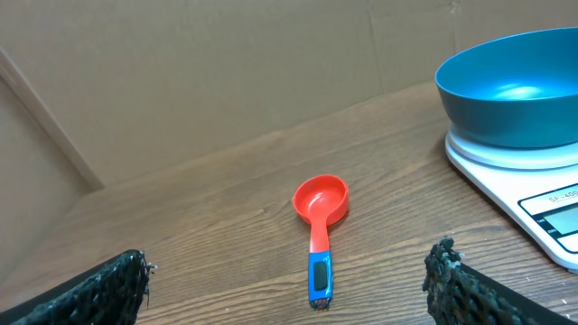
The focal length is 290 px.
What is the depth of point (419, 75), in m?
0.57
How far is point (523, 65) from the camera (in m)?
0.34
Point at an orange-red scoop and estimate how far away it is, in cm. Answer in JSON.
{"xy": [321, 197], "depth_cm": 35.5}
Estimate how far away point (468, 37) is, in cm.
54.1
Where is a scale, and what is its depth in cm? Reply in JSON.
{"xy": [526, 177], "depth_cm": 26.8}
